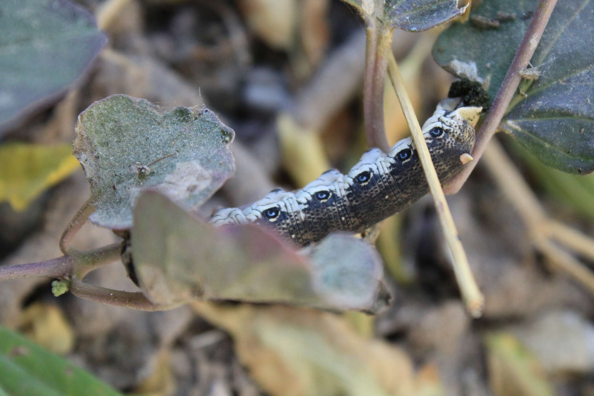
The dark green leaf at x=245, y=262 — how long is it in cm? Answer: 3.6
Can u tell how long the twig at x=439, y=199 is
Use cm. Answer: 4.4
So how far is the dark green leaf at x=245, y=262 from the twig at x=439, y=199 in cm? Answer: 3.6
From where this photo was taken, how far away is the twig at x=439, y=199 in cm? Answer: 12.0
